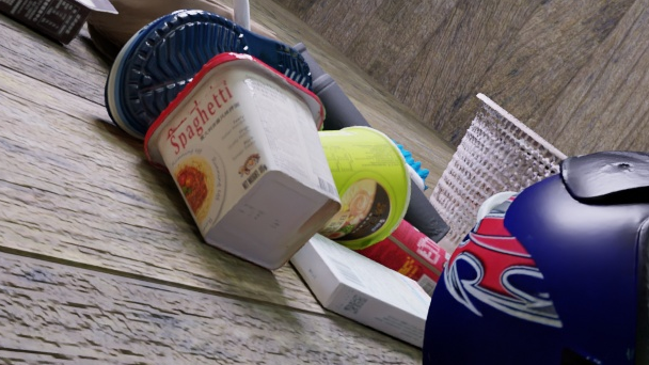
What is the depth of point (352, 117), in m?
0.970
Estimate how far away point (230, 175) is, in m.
0.659
